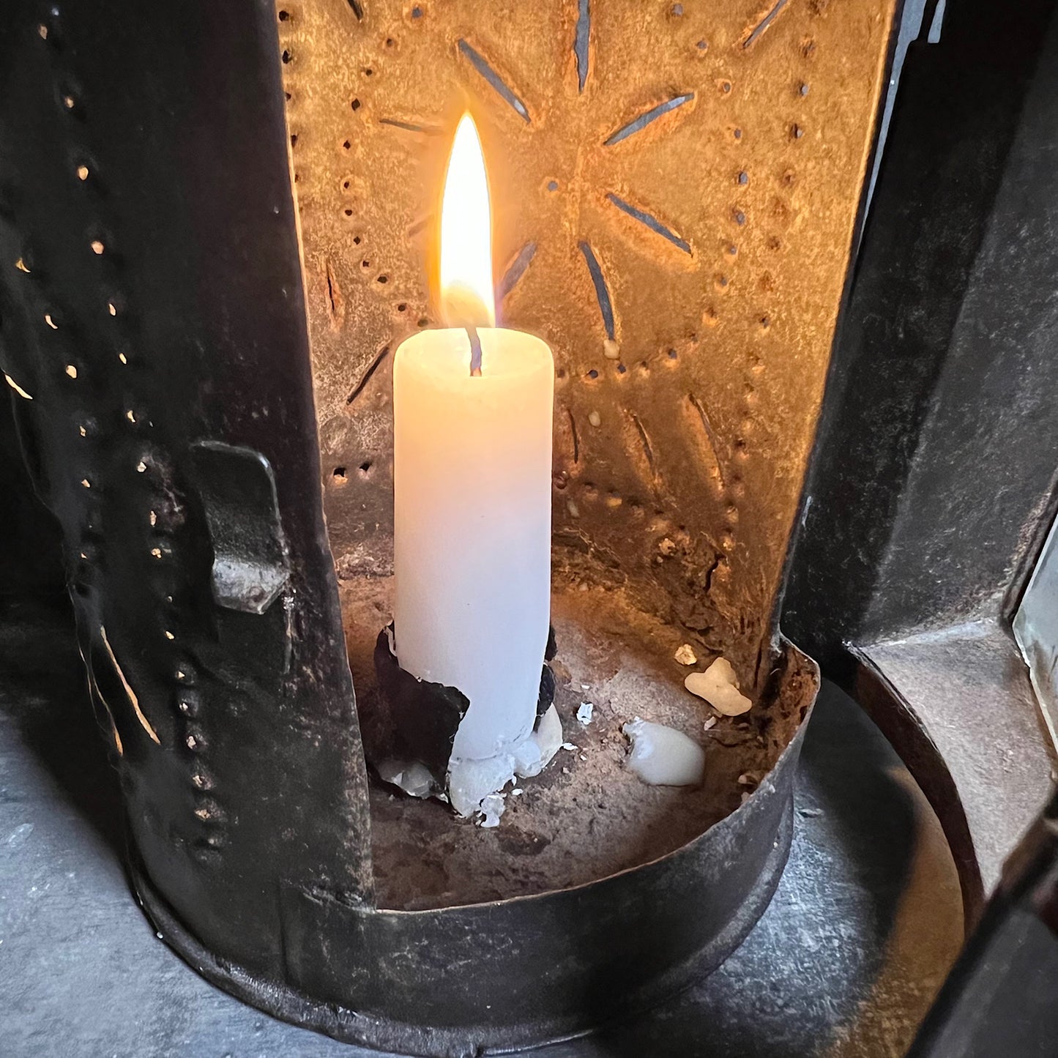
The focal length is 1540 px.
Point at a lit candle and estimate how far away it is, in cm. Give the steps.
Location: (473, 485)
Edge pixels: (463, 121), (473, 798)
Apparent span = √((473 − 463)² + (798 − 121)²) = 677 px
Real span ≈ 9.3 cm
Depth = focal length × real span / apparent span = 1540 × 9.3 / 677 = 21.2 cm
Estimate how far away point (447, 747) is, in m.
0.22
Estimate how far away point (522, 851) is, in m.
0.22
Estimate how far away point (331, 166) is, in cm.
25.2
